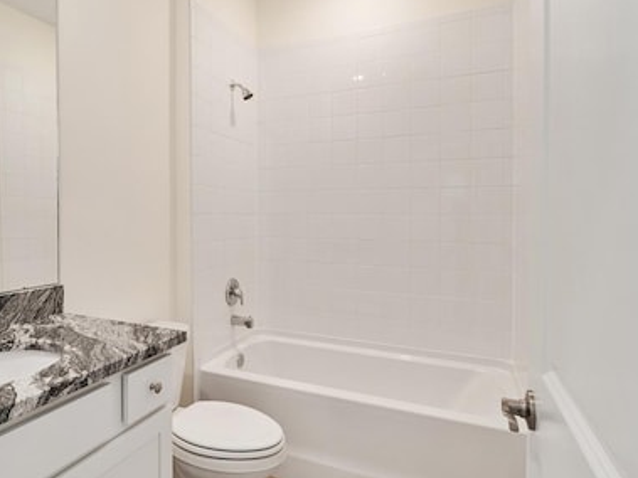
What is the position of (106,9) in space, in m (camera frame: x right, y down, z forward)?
(-0.86, -0.94, 1.63)

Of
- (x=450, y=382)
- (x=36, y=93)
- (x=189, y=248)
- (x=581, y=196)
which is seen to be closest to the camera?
(x=581, y=196)

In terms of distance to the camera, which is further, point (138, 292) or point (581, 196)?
point (138, 292)

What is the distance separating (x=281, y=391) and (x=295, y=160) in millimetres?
1390

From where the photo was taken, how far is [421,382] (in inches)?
101

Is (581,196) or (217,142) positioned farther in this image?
(217,142)

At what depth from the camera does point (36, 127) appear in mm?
1341

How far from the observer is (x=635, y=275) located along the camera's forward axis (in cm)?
46

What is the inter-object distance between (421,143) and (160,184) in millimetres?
1451

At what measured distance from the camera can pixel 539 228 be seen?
83 centimetres

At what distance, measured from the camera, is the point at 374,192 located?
8.75 feet

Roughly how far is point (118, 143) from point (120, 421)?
3.75 ft

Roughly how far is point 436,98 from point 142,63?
1.58 m

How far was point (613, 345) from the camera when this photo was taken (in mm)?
507

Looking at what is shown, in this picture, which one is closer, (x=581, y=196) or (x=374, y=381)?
(x=581, y=196)

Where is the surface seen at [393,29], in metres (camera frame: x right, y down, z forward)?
(0.39, -1.20, 2.58)

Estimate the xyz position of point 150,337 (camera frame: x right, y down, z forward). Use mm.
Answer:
(-483, 279, 1203)

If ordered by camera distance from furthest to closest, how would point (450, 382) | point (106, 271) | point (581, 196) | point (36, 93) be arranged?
1. point (450, 382)
2. point (106, 271)
3. point (36, 93)
4. point (581, 196)

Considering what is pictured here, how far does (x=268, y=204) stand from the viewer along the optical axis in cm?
286

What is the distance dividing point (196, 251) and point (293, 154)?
988mm

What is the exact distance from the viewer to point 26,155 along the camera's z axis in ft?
4.32

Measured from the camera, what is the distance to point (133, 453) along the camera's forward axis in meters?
1.10

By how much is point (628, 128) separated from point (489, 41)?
2.26m
